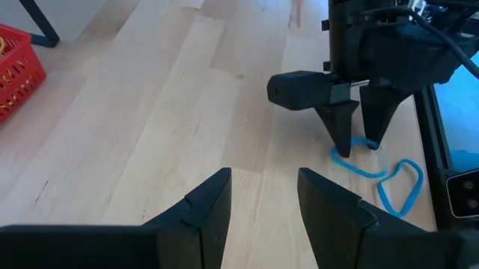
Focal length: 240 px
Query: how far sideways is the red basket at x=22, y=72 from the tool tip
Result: 9.7 inches to the left
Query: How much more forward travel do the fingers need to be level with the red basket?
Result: 6.6 inches
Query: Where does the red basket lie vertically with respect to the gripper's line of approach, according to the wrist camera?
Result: 1.3 inches up
